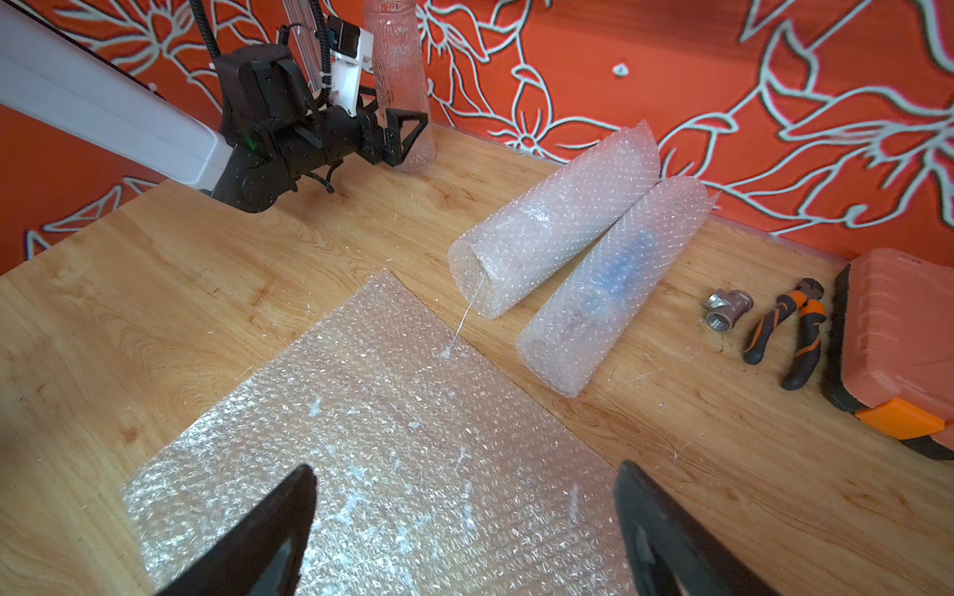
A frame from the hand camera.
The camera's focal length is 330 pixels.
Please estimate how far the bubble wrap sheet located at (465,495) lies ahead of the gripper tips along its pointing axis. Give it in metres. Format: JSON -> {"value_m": 0.122}
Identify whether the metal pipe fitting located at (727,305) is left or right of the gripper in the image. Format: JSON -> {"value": "right"}
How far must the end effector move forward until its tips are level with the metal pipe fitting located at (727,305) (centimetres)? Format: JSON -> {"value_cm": 26.8}
